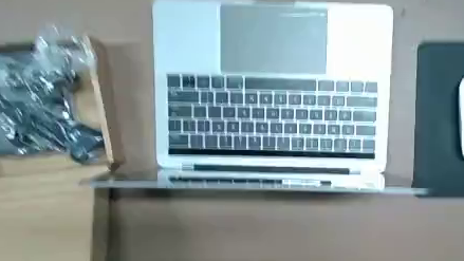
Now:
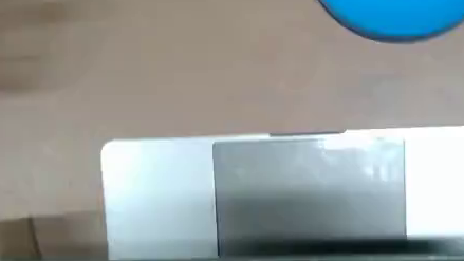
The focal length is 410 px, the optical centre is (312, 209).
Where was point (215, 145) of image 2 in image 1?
[221, 6]
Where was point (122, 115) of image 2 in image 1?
out of view
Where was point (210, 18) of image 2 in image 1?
out of view
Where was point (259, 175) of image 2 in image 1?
[246, 27]
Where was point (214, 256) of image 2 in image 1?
[217, 73]
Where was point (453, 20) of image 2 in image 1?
out of view
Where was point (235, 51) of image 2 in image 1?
out of view
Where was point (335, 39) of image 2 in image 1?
out of view
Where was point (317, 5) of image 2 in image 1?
out of view
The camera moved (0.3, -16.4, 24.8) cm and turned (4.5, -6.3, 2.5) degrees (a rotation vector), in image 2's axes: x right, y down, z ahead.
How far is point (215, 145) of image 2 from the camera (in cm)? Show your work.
Match in image 1: (221, 6)
Lens distortion: small
Corrected for the turn = (221, 6) rotated by (-4.5, 6.3, -2.5) degrees = (262, 51)
Disparity in y = 51 − 145 = -94 px
Pixels from centre = 51 − 209 = -158 px
Depth = (focal length × move down − pixels from centre × move ahead) / disparity = (410 × (-16.4) − (-158) × 24.8) / (-94) = (-6724 − (-3918.4)) / (-94) = -2805.6 / (-94) = 29.8 cm
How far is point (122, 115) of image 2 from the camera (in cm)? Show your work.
Match in image 1: out of view, so can't triangulate
Estimated depth ≈ 30.4 cm
